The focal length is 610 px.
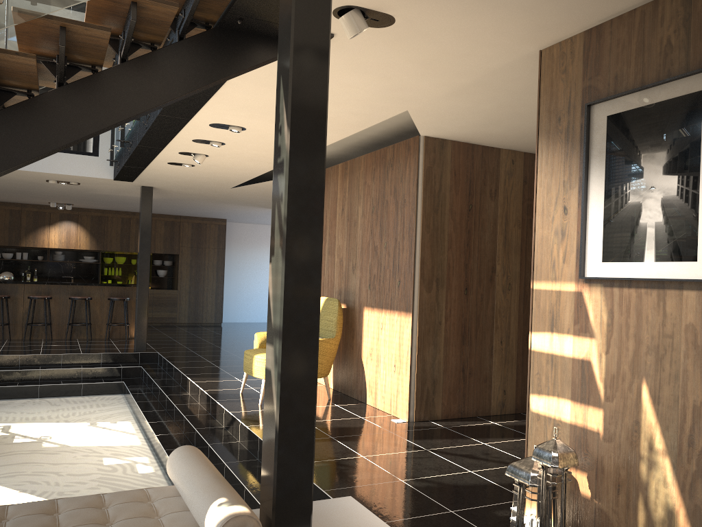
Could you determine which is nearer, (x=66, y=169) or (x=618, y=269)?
(x=618, y=269)

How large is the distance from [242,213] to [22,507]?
11.5 meters

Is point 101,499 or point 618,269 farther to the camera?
point 618,269

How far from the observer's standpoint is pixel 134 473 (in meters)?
5.59

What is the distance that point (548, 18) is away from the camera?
3.10 m

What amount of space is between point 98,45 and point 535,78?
2688mm

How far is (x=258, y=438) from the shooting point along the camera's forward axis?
4.99 m

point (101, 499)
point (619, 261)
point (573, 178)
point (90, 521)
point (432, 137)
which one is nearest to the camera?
point (90, 521)

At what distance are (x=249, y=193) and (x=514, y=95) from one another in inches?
262

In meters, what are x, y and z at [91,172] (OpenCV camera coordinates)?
(-3.91, -1.49, 9.16)

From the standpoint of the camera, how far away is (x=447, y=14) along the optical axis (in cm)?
311

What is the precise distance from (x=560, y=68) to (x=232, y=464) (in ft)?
12.0

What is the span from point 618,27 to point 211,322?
13.4 m

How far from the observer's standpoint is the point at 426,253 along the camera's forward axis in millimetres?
5747

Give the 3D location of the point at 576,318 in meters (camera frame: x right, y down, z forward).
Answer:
(1.19, 0.24, 3.21)

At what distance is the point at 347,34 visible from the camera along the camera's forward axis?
3.13 meters

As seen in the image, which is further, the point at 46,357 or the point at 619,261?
the point at 46,357

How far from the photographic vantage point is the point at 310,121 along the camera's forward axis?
8.34ft

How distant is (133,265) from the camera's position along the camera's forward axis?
48.7 ft

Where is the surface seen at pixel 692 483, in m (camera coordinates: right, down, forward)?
(1.46, 0.90, 2.60)

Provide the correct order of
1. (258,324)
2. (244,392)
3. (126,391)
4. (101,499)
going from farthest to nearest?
(258,324)
(126,391)
(244,392)
(101,499)

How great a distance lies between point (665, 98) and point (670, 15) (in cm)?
39

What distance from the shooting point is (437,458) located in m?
4.56
